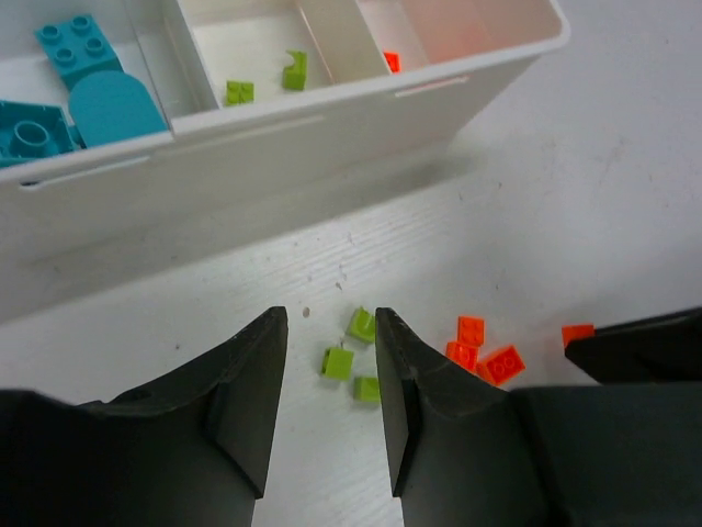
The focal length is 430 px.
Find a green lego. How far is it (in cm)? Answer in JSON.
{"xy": [337, 362], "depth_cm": 23.1}
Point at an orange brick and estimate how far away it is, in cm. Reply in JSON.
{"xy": [472, 328], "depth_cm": 26.0}
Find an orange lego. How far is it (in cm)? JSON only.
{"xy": [468, 357], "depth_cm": 25.1}
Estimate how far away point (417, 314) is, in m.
0.257
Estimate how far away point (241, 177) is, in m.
0.218
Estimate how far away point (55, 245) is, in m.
0.207
